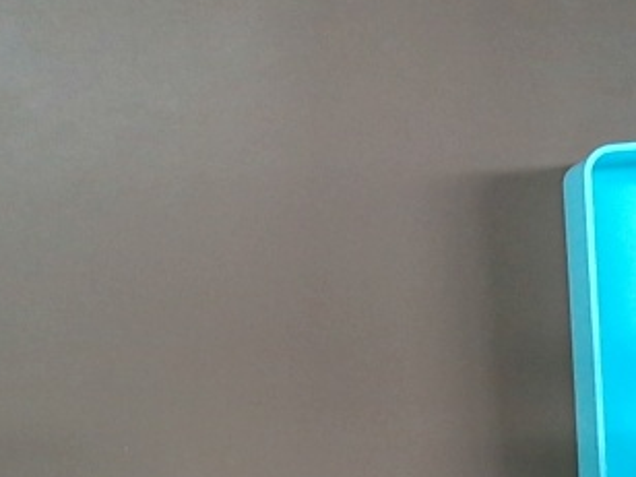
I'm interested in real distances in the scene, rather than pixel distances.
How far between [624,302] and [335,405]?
20.9cm

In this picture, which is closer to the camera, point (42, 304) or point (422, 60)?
point (422, 60)

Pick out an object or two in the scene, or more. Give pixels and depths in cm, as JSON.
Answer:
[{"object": "turquoise bin", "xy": [591, 380], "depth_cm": 44.2}]

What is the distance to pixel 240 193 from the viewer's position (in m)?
0.540

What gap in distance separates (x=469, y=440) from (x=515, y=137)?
208 millimetres

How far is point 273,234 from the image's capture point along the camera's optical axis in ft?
1.771

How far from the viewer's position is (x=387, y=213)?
532 millimetres

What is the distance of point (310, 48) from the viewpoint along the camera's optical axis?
0.529m

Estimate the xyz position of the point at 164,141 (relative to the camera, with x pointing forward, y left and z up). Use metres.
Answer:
(0.542, 0.099, 0.063)

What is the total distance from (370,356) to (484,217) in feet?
0.396

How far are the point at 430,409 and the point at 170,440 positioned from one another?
0.181 metres

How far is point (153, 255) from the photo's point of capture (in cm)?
54.8

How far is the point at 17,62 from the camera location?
0.547 metres

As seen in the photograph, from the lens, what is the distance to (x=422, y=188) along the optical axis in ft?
1.735

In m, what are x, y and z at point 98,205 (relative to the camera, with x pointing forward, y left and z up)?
(0.549, 0.144, 0.021)

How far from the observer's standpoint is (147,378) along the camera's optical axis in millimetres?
554

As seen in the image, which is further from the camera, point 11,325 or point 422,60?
point 11,325
